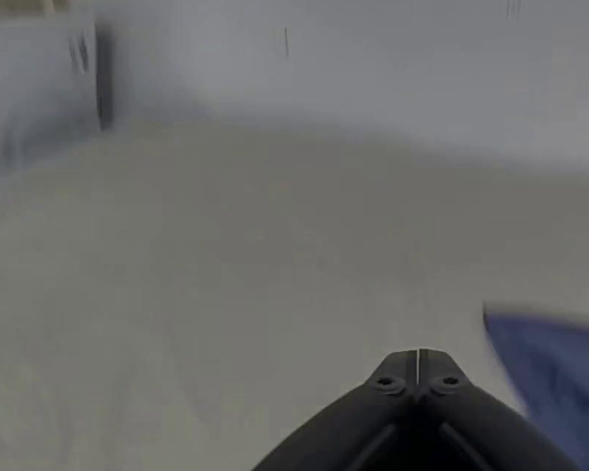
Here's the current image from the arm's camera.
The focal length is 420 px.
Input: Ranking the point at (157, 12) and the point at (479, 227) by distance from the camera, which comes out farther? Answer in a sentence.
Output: Of the point at (157, 12) and the point at (479, 227), the one farther from the camera is the point at (157, 12).
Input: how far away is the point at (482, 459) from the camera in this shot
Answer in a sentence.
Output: The distance between the lens and the point at (482, 459) is 6.6 centimeters.
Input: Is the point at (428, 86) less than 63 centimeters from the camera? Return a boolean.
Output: False
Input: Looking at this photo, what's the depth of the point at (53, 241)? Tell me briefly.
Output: The depth of the point at (53, 241) is 62.2 centimeters.
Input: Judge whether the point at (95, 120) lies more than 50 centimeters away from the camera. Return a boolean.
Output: True
